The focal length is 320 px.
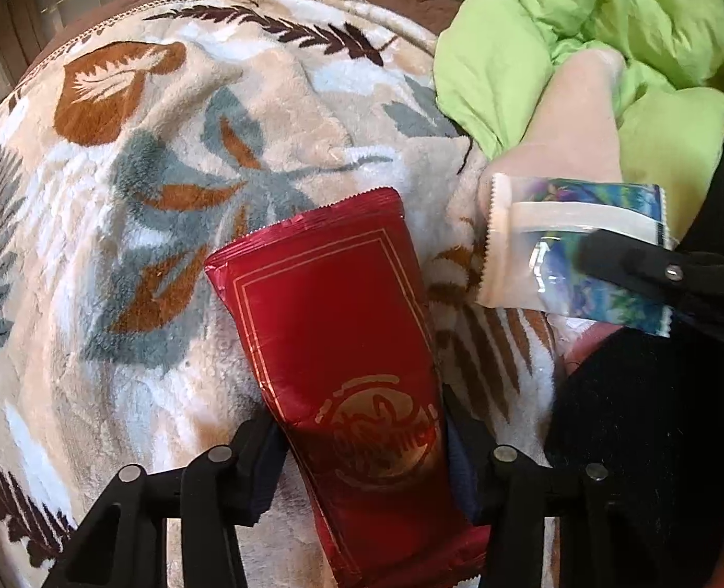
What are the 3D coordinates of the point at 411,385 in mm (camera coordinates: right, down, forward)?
(16, 28, 97)

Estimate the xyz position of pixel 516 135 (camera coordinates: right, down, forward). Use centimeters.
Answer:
(10.6, -11.0, 18.4)

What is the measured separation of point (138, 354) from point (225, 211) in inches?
2.86

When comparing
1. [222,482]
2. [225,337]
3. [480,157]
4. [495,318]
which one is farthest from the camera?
[480,157]

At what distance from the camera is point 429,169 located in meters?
0.161

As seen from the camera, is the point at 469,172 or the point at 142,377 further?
the point at 469,172

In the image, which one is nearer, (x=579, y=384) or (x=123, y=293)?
(x=123, y=293)

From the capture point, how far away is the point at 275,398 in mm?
96

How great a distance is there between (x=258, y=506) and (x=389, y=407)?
49 mm

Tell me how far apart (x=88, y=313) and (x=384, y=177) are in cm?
14.9

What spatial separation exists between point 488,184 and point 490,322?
0.249ft

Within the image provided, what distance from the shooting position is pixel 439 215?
6.12 inches

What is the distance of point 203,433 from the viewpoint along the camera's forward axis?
4.15 inches

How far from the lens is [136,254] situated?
112 millimetres

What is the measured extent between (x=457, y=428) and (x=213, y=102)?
193 millimetres

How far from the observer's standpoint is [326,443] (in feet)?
0.304

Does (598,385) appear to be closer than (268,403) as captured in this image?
No

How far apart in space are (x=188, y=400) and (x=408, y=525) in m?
0.094

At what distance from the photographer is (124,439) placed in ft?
0.307

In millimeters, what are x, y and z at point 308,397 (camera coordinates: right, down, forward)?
(-17, 32, 96)

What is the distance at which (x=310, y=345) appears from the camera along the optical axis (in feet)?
0.328

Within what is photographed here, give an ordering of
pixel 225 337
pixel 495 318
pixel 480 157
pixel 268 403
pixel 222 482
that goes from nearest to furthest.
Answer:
1. pixel 222 482
2. pixel 268 403
3. pixel 225 337
4. pixel 495 318
5. pixel 480 157

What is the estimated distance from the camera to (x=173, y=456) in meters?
0.099
